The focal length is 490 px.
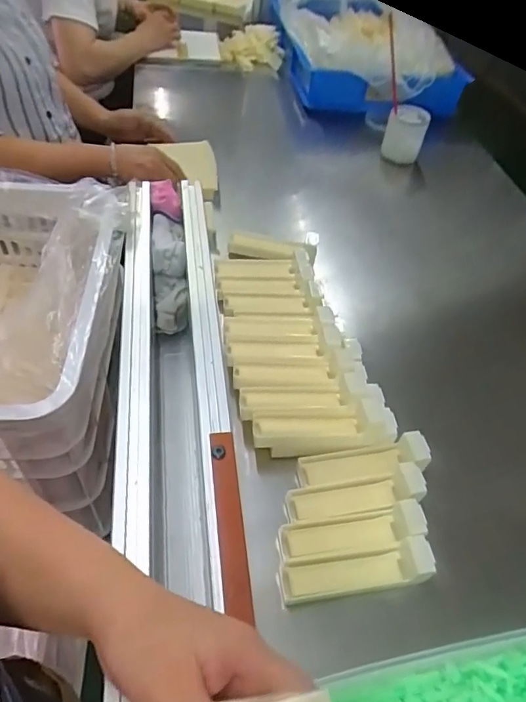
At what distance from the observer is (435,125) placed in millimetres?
1217

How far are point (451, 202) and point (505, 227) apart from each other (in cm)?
25.4

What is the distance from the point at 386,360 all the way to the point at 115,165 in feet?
5.046

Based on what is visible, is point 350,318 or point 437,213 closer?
point 437,213

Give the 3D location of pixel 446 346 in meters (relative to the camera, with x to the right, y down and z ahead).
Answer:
(0.742, -0.017, 1.990)

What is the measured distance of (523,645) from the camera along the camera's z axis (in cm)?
39.9

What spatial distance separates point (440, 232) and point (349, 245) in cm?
29.8

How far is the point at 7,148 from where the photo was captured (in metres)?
0.752

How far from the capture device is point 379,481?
0.543 metres

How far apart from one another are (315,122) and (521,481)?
5.766ft

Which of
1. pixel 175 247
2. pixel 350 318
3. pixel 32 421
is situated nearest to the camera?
pixel 32 421

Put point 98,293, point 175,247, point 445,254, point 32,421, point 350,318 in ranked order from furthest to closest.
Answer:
point 350,318, point 445,254, point 175,247, point 98,293, point 32,421

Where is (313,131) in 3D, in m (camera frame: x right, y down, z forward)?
(0.132, -0.570, 1.281)

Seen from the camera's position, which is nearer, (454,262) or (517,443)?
(454,262)

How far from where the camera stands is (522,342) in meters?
1.890

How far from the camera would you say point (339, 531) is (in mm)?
508

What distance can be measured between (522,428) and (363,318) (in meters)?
0.832

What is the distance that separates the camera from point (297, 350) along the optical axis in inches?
24.95

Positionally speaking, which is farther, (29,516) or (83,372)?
(83,372)

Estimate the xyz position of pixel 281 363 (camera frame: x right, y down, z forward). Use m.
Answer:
(0.023, 0.015, 0.619)

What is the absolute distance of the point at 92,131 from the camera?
1.036 m

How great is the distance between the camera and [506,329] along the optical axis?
1889 millimetres

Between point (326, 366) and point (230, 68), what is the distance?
1.145 meters
